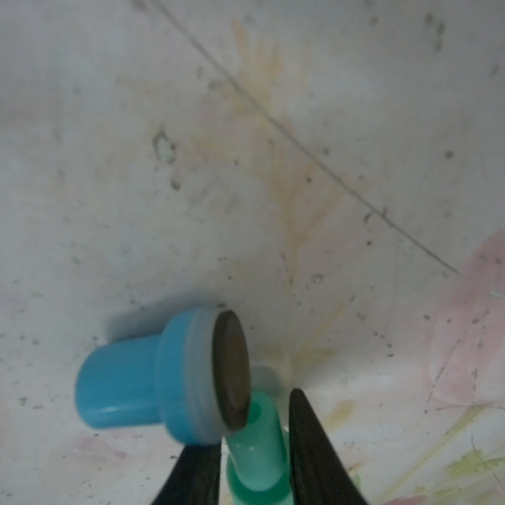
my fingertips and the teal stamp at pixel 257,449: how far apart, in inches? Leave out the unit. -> 0.6
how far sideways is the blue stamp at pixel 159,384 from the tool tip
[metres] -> 0.018 to the left
